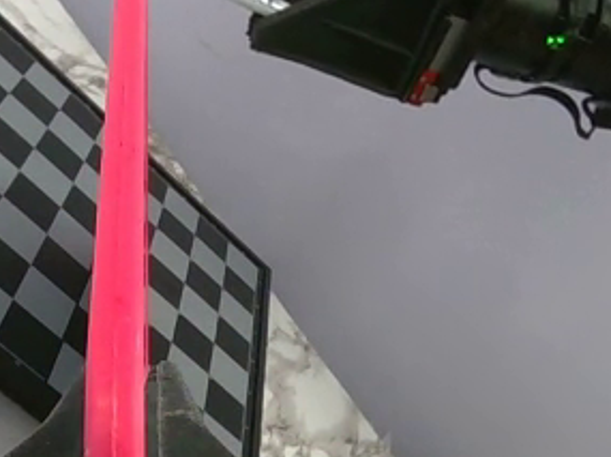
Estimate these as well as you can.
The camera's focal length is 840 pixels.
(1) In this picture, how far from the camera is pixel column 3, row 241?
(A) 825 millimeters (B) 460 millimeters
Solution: B
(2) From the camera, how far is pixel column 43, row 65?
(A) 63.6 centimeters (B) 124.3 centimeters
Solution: A
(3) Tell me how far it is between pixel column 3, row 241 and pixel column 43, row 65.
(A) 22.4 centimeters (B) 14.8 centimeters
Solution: A
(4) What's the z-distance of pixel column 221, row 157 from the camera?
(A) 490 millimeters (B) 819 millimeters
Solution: B
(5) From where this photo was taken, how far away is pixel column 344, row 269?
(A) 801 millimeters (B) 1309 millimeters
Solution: A
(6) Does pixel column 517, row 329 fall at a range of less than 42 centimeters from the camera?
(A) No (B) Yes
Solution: A
